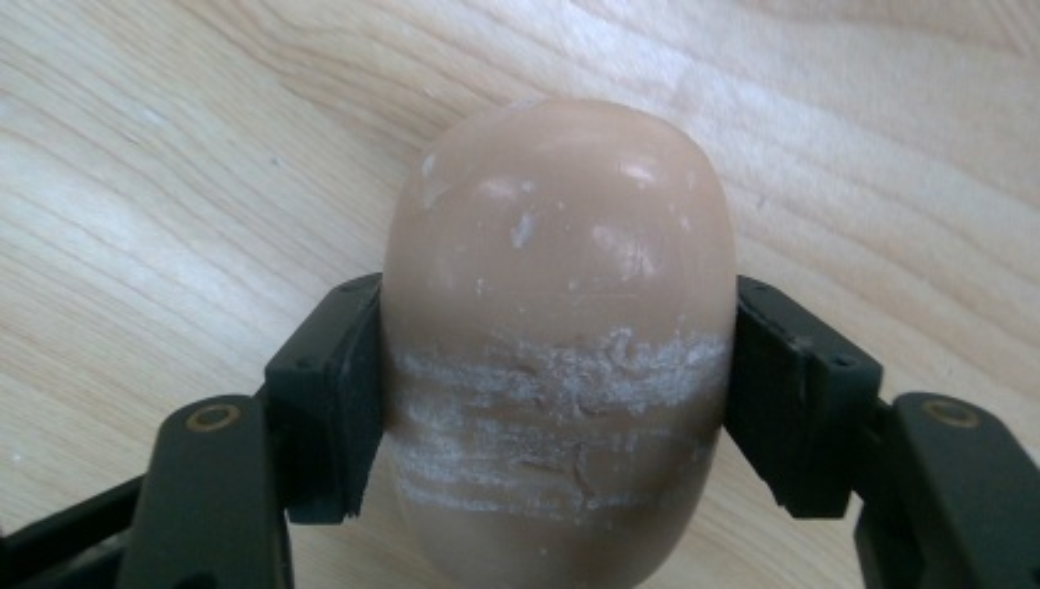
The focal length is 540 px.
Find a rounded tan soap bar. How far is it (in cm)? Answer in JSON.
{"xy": [560, 278], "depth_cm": 6.6}
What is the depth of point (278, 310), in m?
0.116
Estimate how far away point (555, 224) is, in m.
0.066
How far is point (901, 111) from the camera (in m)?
0.101
